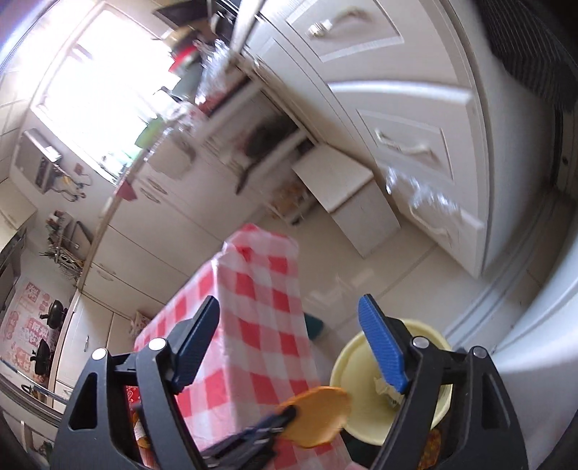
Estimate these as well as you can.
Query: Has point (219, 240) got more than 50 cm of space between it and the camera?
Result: yes
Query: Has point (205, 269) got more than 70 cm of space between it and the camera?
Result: no
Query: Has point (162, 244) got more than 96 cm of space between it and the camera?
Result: yes
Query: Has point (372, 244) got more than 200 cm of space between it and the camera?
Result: no
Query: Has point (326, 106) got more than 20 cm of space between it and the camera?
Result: yes
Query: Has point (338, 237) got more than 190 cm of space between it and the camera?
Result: no
